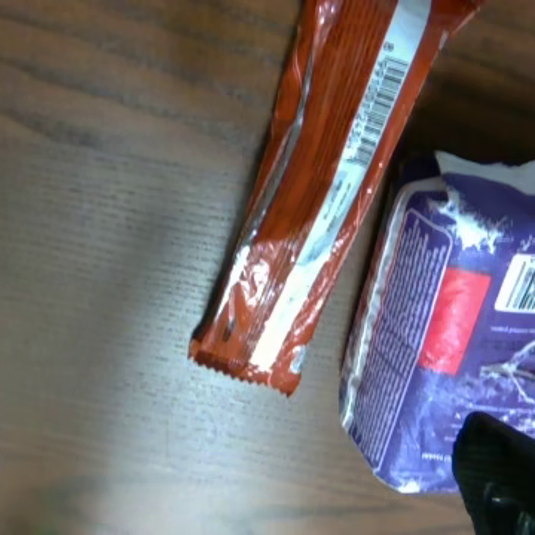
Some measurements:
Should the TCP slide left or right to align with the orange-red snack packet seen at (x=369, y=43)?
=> Right.
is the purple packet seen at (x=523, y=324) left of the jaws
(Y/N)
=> N.
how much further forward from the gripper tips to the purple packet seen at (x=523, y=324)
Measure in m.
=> 0.054 m.
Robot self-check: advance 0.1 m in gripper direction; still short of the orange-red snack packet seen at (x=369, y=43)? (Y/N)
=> N.
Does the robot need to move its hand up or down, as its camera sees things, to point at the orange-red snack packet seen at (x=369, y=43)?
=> Up.
